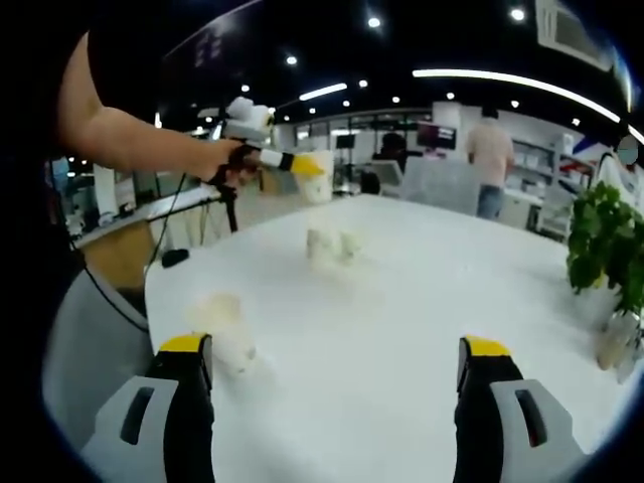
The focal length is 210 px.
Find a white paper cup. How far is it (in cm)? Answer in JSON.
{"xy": [316, 188], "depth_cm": 33.8}
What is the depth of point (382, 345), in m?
0.277
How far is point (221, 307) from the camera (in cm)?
23.1
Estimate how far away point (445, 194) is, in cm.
97.8
